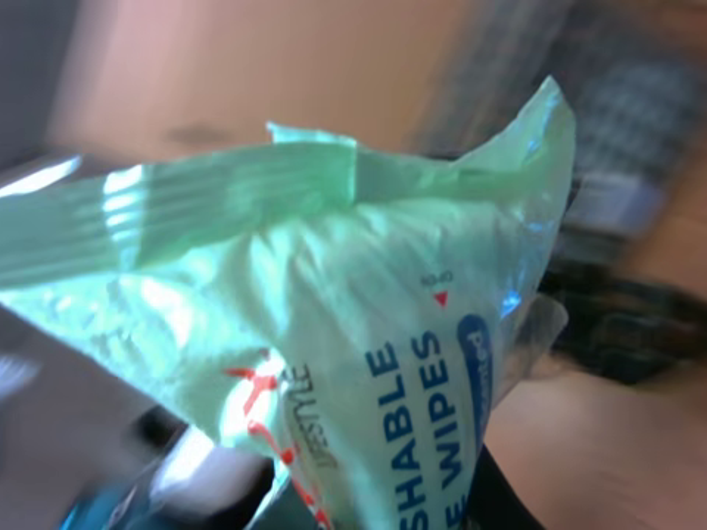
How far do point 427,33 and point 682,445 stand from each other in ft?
2.33

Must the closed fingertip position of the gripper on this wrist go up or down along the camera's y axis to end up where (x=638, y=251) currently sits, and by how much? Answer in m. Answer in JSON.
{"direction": "up", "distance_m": 0.053}

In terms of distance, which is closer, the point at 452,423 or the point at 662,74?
the point at 452,423

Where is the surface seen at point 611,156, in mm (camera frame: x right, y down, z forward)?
(306, -128, 537)

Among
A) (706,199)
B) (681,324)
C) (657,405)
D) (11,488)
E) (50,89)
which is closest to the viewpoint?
(681,324)

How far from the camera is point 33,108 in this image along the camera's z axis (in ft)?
7.99

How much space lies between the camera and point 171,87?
901mm

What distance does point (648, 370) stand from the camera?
279 millimetres

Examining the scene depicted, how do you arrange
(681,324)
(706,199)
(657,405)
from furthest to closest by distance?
(706,199), (657,405), (681,324)

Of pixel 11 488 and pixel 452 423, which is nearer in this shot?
pixel 452 423

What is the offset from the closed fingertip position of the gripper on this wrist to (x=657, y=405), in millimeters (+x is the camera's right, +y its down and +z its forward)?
(331, 123, 407)

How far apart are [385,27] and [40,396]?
2472 mm

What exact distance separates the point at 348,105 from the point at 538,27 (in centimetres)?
34.2

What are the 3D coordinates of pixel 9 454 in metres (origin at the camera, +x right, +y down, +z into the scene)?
(-1.714, 0.950, 2.545)

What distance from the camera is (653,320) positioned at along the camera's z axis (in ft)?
0.88

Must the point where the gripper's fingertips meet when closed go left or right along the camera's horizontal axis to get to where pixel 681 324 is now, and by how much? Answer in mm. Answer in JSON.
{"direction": "right", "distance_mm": 186}

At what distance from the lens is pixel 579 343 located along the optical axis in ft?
0.99

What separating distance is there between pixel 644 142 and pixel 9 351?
2.75m

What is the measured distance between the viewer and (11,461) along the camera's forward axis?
255.8cm

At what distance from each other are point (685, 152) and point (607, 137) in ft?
0.36

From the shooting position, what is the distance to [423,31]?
806mm

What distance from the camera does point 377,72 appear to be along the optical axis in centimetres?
83.8

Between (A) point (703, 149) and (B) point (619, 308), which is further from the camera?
(A) point (703, 149)

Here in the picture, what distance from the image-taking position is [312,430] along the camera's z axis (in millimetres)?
65

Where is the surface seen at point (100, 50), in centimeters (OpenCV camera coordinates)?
(-45.9, -39.2, 91.1)

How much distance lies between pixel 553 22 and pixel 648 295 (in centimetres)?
54.7

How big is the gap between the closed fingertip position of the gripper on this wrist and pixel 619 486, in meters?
0.55
